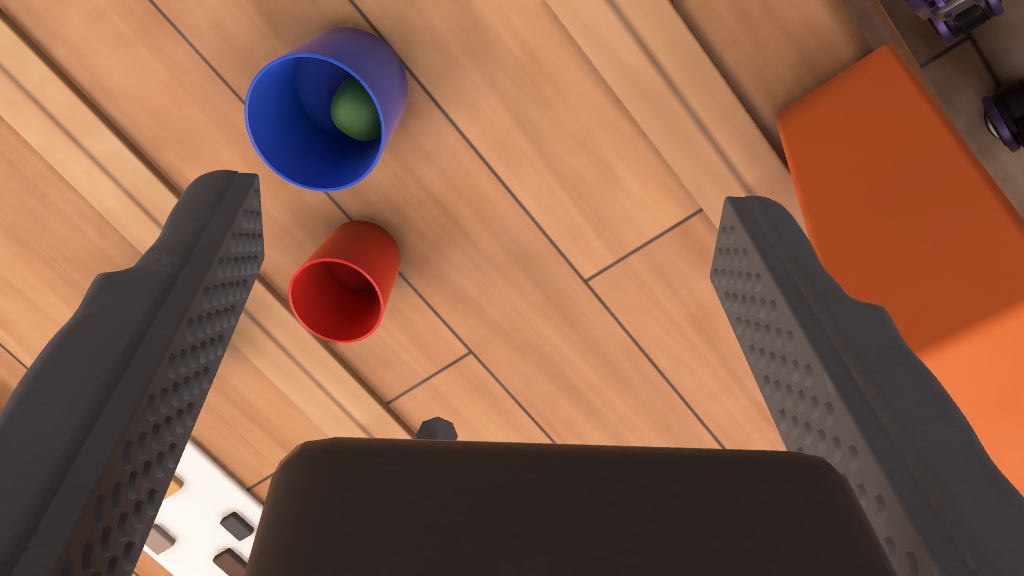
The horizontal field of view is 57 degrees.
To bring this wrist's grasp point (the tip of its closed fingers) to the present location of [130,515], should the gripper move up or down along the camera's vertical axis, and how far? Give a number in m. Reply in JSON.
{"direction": "down", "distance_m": 0.035}

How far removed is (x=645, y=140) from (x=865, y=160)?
0.585 ft

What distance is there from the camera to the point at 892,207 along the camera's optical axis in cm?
41.7

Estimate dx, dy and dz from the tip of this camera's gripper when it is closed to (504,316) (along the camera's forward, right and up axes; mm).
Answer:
(534, -2, -32)

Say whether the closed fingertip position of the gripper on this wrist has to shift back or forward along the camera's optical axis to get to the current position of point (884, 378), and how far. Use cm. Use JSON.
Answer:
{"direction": "back", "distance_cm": 5.2}

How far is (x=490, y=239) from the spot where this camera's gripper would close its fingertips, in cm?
50.4

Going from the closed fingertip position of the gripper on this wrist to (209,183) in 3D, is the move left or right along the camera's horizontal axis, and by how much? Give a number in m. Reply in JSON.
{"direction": "left", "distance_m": 0.046}

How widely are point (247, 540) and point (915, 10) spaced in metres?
0.770

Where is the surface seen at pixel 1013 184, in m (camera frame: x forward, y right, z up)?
(1.427, 0.759, 0.157)

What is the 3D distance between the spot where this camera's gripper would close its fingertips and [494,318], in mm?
537

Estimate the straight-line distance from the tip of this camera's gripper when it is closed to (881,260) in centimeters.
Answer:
27.2

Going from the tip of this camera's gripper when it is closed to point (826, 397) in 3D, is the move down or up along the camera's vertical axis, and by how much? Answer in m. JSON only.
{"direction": "down", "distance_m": 0.025}

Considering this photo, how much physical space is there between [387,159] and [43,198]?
0.896 ft

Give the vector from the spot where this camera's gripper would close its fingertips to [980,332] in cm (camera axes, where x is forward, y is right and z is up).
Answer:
(15.4, 16.3, -2.6)

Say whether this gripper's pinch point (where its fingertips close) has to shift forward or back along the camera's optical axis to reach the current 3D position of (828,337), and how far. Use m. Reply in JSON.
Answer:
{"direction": "back", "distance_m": 0.042}

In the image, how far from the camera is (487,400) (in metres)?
0.743

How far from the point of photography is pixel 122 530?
0.099m

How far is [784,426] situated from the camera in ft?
0.432

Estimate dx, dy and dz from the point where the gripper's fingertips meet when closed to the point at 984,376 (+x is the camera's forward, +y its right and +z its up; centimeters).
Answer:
(16.1, 16.8, -4.2)

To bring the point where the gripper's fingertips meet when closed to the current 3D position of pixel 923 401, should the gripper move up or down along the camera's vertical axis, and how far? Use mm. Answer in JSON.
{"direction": "down", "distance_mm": 24}
